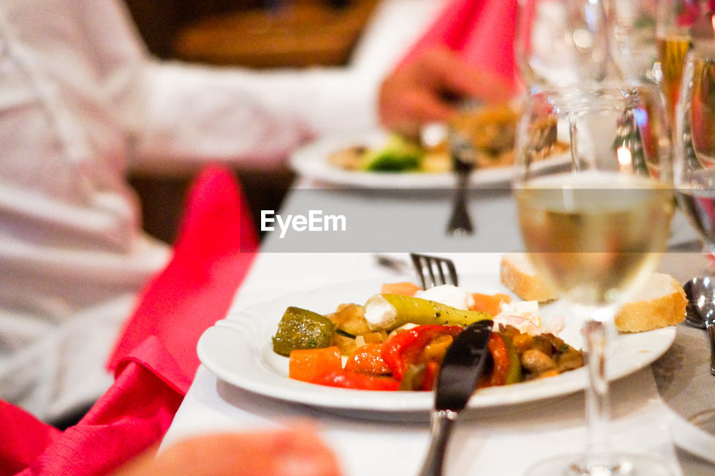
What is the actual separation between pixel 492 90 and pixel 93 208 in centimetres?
69

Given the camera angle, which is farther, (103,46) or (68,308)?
(103,46)

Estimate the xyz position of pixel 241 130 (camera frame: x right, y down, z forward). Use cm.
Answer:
(-24, -22, 172)

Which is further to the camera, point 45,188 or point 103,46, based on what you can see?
point 103,46

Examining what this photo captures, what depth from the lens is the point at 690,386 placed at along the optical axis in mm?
492

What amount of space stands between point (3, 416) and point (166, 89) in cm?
112

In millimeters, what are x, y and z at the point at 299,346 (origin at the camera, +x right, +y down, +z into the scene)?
(-36, 67, 526)

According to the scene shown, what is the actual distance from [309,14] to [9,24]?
8.43 ft

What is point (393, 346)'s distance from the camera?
19.6 inches

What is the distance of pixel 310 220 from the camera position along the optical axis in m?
0.98

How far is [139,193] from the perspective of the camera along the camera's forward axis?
2457 mm

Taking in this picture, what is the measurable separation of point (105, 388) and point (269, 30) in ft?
7.44

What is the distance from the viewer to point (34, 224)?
1.15 meters

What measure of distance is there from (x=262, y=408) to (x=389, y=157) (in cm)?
67

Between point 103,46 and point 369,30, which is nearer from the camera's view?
point 103,46

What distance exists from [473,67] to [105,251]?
2.35 ft

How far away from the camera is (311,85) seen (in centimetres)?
176

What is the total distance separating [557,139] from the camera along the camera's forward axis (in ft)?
1.40

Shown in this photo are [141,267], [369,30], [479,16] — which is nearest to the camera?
[141,267]

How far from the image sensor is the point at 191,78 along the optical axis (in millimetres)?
1700

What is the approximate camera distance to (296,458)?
0.97 ft

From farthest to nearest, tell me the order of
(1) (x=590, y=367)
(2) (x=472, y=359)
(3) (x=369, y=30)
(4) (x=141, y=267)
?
1. (3) (x=369, y=30)
2. (4) (x=141, y=267)
3. (2) (x=472, y=359)
4. (1) (x=590, y=367)

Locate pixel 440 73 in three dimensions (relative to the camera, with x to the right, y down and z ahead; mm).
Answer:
(148, -293, 1493)
